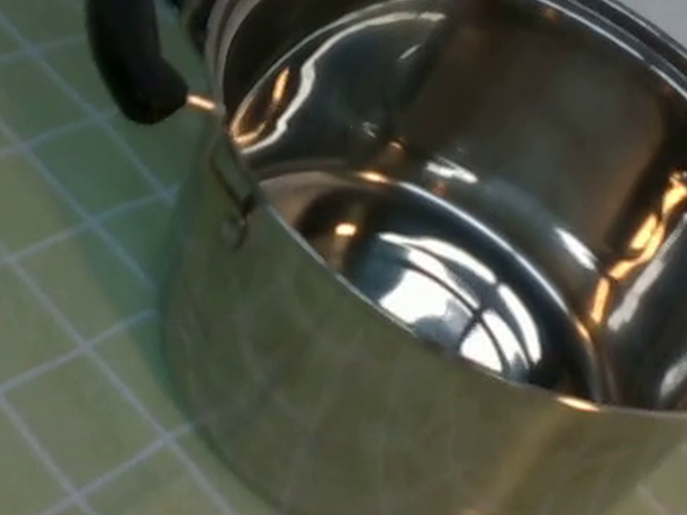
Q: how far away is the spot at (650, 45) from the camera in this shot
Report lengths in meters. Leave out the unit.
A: 0.491
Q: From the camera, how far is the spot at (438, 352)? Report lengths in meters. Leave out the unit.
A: 0.332
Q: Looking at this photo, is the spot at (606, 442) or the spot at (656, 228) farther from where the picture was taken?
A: spot at (656, 228)
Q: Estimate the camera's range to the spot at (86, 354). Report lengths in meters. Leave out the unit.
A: 0.442
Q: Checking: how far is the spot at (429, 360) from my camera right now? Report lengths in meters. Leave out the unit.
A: 0.334
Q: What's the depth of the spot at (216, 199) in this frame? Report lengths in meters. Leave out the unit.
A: 0.366
